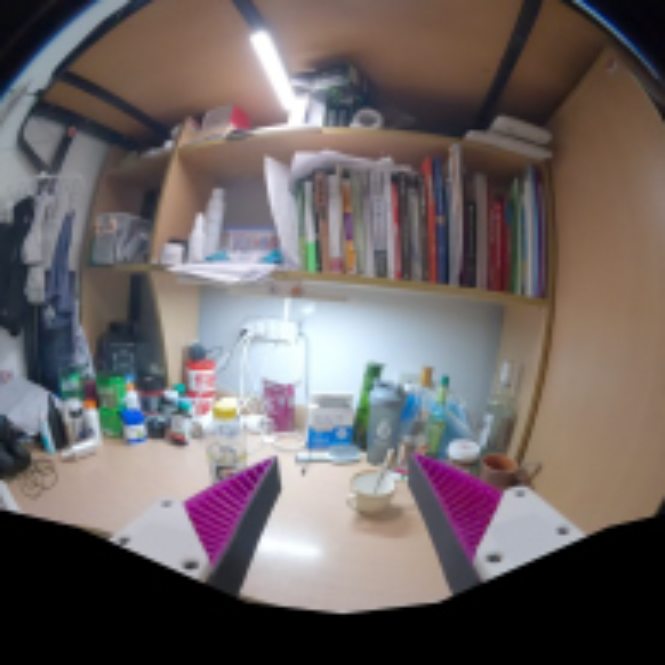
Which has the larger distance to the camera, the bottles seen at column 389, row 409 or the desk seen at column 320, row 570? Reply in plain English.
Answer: Of the bottles seen at column 389, row 409 and the desk seen at column 320, row 570, the one sitting further away is the bottles.
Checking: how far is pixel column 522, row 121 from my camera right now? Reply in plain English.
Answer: The scene depth at pixel column 522, row 121 is 17.8 inches.
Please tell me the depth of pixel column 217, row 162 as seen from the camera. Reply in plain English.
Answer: Pixel column 217, row 162 sits 30.0 inches from the camera.
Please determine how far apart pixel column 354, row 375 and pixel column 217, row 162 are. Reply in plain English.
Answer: In the real scene, pixel column 354, row 375 and pixel column 217, row 162 are separated by 33.5 inches, point to point.
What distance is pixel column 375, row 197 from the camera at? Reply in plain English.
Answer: The camera is separated from pixel column 375, row 197 by 25.6 inches.
